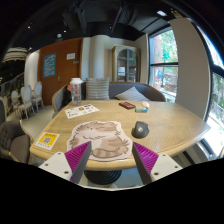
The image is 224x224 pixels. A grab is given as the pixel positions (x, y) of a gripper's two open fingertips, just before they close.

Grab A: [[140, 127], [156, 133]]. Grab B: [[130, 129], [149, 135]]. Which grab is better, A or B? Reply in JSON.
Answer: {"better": "B", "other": "finger_hits_object"}

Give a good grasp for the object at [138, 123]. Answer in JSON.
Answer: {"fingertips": [[132, 128], [149, 134]]}

